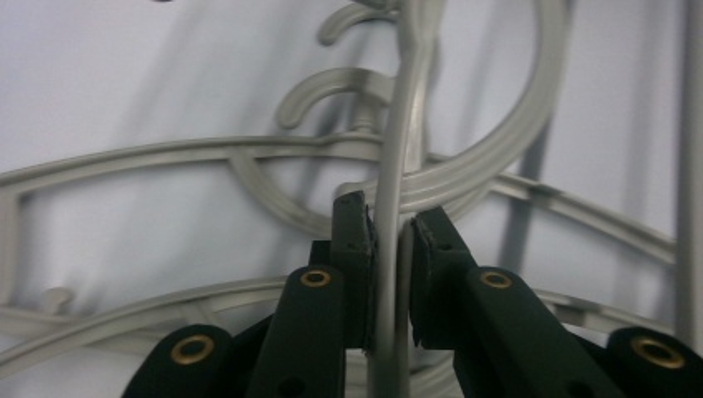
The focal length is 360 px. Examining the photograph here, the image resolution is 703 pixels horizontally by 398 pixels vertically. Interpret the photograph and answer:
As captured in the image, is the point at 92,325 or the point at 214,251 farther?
the point at 214,251

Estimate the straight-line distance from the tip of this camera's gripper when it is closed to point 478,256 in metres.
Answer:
0.070

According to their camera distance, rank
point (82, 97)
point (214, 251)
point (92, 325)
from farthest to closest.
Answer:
point (82, 97), point (214, 251), point (92, 325)

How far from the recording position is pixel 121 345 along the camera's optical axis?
138 millimetres

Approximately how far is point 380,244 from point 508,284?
0.030m

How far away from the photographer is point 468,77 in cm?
18.5

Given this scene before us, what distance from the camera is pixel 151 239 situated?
16.3 centimetres

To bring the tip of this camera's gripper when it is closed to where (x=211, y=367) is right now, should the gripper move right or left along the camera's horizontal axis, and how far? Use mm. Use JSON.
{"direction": "left", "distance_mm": 31}

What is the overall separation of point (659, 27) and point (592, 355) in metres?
0.219

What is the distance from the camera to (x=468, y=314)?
0.067 meters

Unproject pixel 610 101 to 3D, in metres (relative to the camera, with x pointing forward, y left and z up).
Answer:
(0.182, -0.133, 0.049)

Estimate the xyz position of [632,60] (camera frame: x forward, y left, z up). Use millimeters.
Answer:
(188, -149, 73)

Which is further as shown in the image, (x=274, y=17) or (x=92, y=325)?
(x=274, y=17)

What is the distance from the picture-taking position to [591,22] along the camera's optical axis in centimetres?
19.4

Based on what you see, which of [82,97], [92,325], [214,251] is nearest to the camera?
[92,325]

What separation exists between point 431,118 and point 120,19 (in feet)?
0.582

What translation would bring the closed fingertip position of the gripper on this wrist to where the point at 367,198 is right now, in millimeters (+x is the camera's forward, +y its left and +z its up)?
(3, 5, 7)

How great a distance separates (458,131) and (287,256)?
102 mm

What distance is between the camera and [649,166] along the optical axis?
6.80 inches

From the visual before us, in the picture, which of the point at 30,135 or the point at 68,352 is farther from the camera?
the point at 30,135

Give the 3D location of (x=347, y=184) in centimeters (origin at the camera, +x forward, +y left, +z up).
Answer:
(16.1, 0.1, 0.6)

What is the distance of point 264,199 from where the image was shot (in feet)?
0.521

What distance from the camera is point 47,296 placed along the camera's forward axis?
14.8 centimetres

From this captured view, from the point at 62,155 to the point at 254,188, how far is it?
0.101m

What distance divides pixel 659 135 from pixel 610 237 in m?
0.062

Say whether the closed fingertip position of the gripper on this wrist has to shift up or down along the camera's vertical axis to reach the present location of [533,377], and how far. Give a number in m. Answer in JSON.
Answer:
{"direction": "down", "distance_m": 0.017}

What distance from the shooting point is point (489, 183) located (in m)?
0.164
